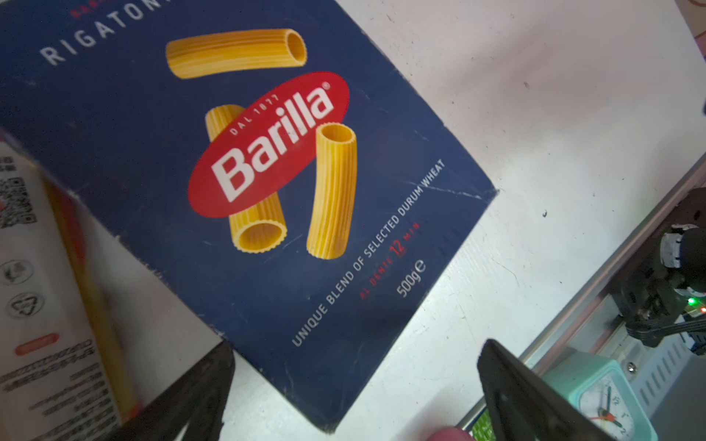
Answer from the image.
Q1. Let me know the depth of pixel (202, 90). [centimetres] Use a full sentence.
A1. The z-distance from the camera to pixel (202, 90) is 10.7 cm.

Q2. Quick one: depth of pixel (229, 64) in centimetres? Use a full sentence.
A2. The distance from the camera to pixel (229, 64) comes out to 11.2 cm.

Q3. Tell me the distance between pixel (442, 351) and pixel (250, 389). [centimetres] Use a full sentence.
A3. Pixel (250, 389) lies at a distance from pixel (442, 351) of about 14.2 cm.

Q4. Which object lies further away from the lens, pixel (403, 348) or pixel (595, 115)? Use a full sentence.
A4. Of pixel (403, 348) and pixel (595, 115), the one with the larger depth is pixel (595, 115).

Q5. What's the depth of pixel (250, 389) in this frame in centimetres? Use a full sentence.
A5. Seen from the camera, pixel (250, 389) lies at a depth of 15.9 cm.

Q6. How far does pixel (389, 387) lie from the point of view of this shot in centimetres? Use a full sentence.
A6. Measured from the camera, pixel (389, 387) is 18.2 cm away.

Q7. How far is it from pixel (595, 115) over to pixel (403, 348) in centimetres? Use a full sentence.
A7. Pixel (595, 115) and pixel (403, 348) are 31.1 cm apart.

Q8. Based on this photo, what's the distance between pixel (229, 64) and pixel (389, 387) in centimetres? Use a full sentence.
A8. From pixel (229, 64) to pixel (389, 387) it is 21.2 cm.

